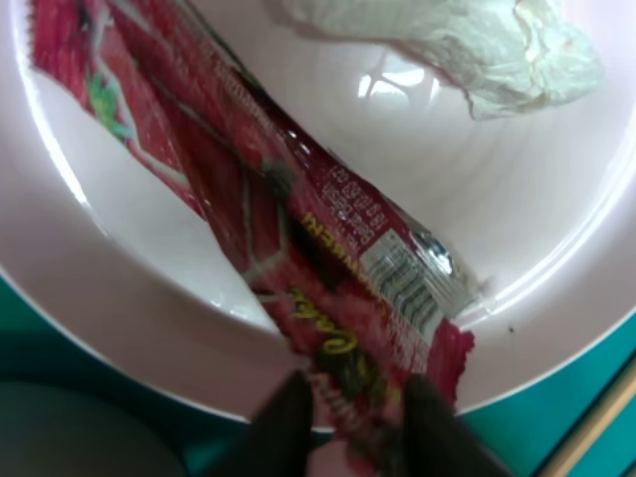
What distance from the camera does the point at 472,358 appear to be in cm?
12.3

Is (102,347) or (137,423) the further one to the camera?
(137,423)

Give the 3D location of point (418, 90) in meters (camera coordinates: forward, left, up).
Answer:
(0.108, -0.026, 0.038)

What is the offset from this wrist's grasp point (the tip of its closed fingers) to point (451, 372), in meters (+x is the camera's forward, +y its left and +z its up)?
(0.020, -0.028, -0.003)

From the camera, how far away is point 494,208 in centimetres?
11.9

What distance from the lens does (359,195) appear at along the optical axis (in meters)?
0.109

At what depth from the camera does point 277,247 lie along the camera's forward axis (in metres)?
0.091

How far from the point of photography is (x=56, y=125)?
0.107 metres

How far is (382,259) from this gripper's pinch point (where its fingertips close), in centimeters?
3.1

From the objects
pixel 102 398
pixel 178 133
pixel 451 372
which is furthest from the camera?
pixel 102 398

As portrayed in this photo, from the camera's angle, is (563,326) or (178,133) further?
(563,326)

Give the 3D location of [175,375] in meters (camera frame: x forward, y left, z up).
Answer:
(0.115, 0.036, -0.036)

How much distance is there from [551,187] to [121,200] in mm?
117

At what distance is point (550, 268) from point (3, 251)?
0.140 meters

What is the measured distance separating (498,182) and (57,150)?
11.3 cm

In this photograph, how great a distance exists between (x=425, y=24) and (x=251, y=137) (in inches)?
2.01

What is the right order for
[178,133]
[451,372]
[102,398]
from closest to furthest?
1. [178,133]
2. [451,372]
3. [102,398]

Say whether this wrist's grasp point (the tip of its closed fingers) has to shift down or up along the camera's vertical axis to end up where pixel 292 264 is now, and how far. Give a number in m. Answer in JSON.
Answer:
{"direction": "up", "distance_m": 0.029}

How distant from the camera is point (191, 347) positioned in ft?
0.396

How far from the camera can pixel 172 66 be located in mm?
92

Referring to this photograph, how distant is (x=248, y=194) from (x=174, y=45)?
3.4 cm

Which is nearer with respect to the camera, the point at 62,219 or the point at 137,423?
the point at 62,219

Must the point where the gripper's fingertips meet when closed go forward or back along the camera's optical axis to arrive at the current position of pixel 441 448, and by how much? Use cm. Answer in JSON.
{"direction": "back", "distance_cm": 3.4}

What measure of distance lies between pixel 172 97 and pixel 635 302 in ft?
0.417

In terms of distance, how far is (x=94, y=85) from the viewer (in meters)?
0.098

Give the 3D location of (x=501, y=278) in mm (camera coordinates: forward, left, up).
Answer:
(125, -55, -12)

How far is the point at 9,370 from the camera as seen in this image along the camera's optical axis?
0.135 meters
